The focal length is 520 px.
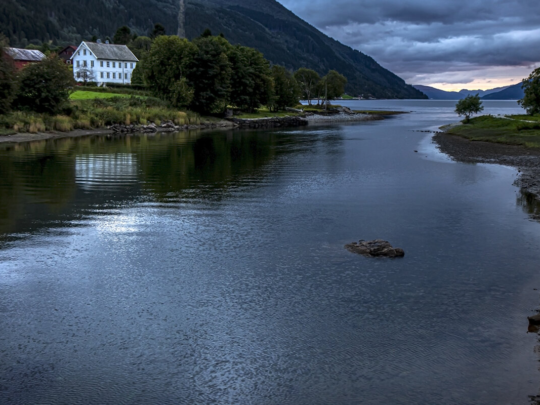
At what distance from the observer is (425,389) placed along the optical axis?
9.59 metres

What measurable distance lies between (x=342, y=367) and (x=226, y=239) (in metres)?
9.48

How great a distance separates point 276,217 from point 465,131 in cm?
6096

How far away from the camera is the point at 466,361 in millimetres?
10586

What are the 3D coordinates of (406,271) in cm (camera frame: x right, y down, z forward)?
(419, 213, 1594)

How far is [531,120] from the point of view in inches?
3047

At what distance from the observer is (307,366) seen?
34.2 ft

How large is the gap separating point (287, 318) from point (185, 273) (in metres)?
4.22

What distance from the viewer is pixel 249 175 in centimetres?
3601

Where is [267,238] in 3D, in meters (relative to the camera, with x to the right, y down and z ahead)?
(-0.07, 1.33, 19.48)

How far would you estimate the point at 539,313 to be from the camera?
12.7 metres

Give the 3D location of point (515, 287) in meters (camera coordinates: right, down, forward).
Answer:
(6.96, 2.41, 14.62)

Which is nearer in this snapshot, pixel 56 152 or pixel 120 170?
pixel 120 170

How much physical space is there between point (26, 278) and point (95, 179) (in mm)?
18054

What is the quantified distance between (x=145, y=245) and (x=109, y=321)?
6.20m

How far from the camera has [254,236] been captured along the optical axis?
19645 millimetres

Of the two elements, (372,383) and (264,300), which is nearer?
(372,383)

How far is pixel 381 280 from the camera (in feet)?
49.8

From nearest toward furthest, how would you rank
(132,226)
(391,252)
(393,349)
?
(393,349) < (391,252) < (132,226)

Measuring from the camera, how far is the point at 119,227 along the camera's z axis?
20.8 meters

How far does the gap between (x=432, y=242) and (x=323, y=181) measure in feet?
50.5

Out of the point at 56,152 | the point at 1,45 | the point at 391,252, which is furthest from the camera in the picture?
the point at 1,45

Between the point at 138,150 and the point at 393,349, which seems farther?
the point at 138,150
